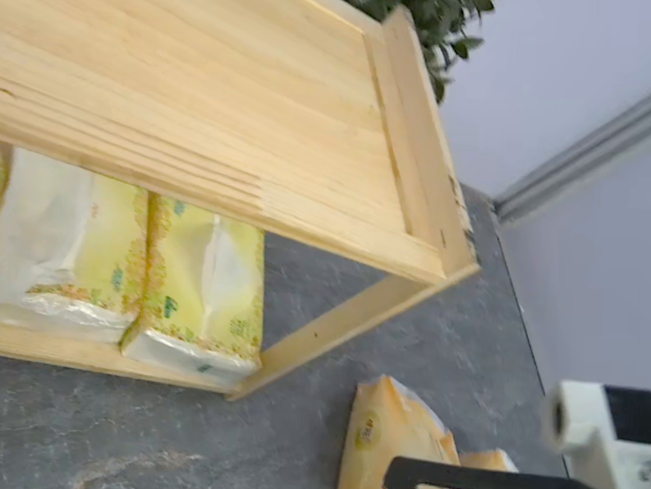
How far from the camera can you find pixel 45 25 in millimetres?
202

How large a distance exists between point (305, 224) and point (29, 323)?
0.625 feet

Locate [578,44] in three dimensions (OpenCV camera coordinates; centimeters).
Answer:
(28.4, -21.7, 77.1)

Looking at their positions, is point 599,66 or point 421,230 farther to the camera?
point 599,66

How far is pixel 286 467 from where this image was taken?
0.447 metres

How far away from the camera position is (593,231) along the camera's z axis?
89.5 centimetres

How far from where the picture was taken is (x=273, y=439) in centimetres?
45.0

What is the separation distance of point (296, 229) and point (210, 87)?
2.88 inches

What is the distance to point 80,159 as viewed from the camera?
0.621 feet

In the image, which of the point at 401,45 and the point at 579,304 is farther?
the point at 579,304

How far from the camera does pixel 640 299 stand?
0.825m

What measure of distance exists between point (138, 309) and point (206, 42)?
0.540 ft

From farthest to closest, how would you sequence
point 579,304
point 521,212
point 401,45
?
point 521,212 → point 579,304 → point 401,45

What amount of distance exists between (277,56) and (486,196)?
0.744m

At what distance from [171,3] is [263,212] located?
108 millimetres

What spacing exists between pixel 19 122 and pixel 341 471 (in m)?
0.395

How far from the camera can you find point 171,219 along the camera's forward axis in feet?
1.281

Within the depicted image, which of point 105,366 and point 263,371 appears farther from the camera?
point 263,371

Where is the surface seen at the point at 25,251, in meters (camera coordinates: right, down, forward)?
(-0.177, 0.003, 0.296)

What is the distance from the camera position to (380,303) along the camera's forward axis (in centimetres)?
33.6

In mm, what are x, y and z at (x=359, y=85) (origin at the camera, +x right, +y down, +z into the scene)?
(15, -86, 346)

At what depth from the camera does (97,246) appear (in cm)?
33.9

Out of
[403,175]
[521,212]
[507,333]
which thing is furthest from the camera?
[521,212]
